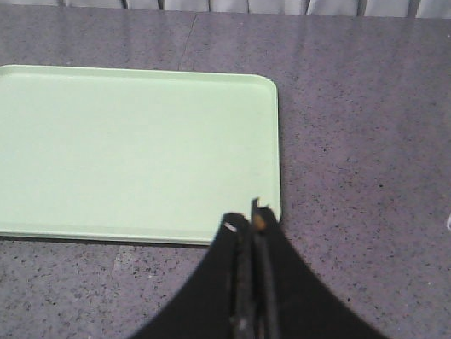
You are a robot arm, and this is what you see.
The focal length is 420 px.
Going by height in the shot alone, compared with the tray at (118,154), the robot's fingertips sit lower.
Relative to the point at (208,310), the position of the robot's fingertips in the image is higher.
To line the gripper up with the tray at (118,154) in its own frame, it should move 13 centimeters to the left and 11 centimeters down.
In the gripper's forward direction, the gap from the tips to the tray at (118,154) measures 30 centimeters.
